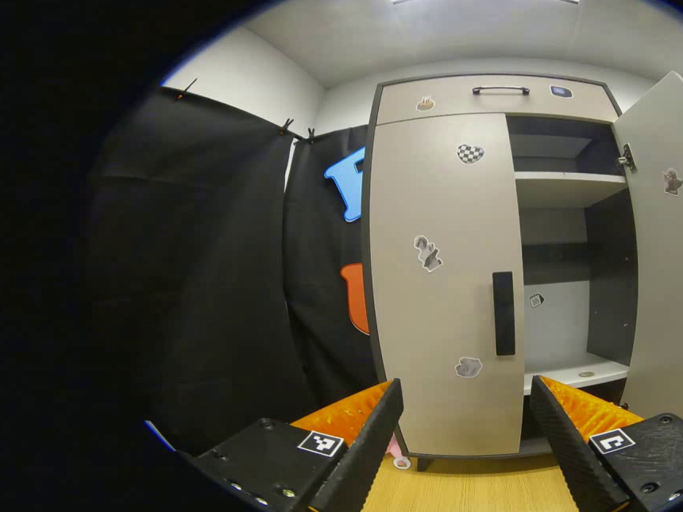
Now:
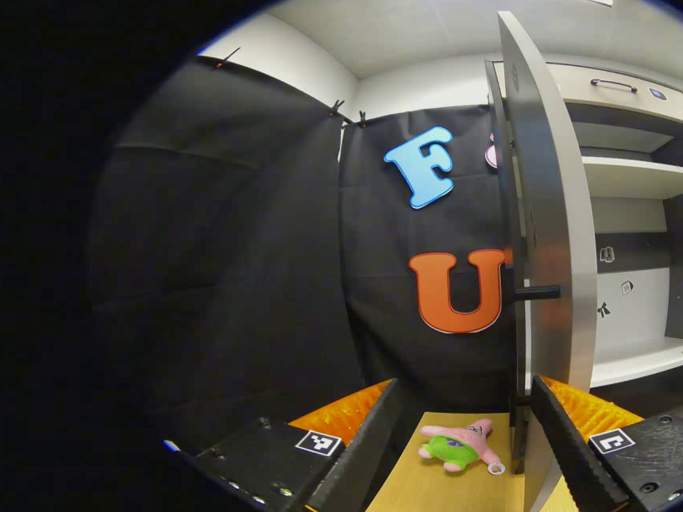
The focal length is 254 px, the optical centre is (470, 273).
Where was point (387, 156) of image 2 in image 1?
[327, 172]
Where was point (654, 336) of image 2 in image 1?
[572, 351]
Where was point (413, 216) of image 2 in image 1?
[346, 229]
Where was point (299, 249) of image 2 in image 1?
[249, 259]
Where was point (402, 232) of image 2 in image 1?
[336, 244]
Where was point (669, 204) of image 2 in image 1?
[588, 213]
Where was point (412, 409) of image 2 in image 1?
hidden
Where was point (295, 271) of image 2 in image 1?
[246, 278]
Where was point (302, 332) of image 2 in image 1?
[252, 330]
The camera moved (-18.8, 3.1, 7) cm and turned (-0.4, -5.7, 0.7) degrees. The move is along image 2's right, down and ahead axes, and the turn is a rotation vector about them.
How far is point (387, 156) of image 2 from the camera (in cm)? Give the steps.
In image 1: (327, 172)
Lens distortion: too large to triangulate
Depth by eye: about 81.4 cm
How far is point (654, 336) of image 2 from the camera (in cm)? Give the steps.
In image 1: (572, 351)
Lens distortion: too large to triangulate
Depth by eye: about 59.3 cm
